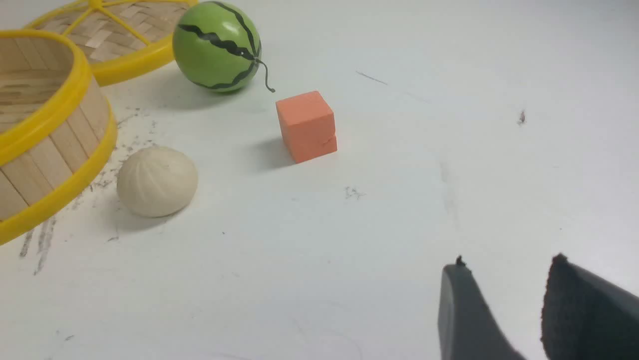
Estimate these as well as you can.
Taking depth into account, the point at (242, 280) and the point at (375, 184) are 4.5 inches apart.
From where the picture was taken, the point at (585, 46) is about 17.0 inches away.
Relative to the point at (242, 280), the point at (597, 138) is further back by 2.5 inches.
The distance between the lens and the point at (375, 184) is 12.6 inches.
The straight-line distance between the point at (126, 96) and the point at (585, 46) is 17.4 inches.
